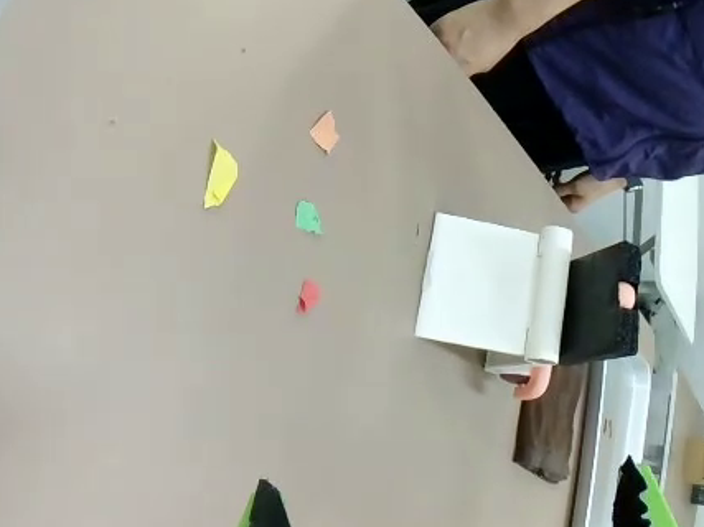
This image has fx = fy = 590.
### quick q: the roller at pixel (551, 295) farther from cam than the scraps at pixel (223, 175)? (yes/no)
Yes.

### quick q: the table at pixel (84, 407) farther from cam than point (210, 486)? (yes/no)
No.

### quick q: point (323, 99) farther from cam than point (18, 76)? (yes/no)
Yes.

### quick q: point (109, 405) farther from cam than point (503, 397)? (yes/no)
No.

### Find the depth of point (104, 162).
0.262 meters.

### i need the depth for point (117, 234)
0.267 meters.

